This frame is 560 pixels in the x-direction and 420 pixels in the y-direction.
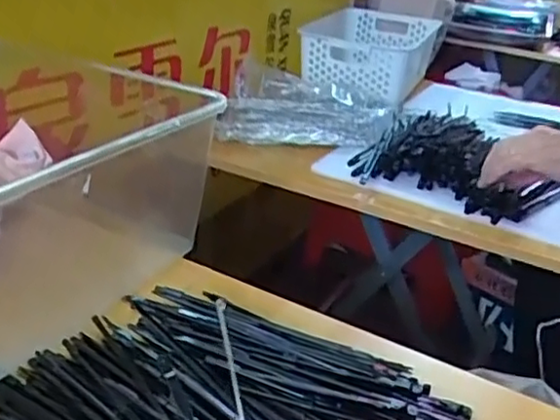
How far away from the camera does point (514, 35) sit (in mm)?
1359

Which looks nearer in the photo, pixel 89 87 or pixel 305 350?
pixel 305 350

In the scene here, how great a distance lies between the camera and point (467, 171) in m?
0.79

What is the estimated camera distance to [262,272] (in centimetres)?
130.6

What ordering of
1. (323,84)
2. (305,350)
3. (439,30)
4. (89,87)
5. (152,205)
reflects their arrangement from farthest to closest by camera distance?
1. (439,30)
2. (323,84)
3. (89,87)
4. (152,205)
5. (305,350)

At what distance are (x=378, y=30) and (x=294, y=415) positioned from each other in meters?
1.02

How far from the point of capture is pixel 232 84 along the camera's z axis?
97.0 centimetres

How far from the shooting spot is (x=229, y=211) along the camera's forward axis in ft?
3.96

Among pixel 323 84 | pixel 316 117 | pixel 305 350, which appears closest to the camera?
pixel 305 350

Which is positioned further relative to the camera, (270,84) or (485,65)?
(485,65)

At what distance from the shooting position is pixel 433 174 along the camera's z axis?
80.1cm

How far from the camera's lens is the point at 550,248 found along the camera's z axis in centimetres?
71.6

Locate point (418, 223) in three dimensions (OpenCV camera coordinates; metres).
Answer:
(0.165, 0.016, 0.769)

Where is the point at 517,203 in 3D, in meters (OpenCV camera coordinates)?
(0.275, -0.008, 0.742)

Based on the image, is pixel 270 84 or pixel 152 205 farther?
pixel 270 84

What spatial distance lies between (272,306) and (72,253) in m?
0.20

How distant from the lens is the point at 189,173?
1.841 feet

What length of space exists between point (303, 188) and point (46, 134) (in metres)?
0.31

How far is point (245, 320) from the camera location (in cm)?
46.0

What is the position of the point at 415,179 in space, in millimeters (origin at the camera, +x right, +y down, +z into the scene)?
(171, -38, 812)

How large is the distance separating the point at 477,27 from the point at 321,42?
1.766 ft

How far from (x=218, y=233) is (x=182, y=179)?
26.82 inches

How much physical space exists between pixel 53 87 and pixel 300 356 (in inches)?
17.78
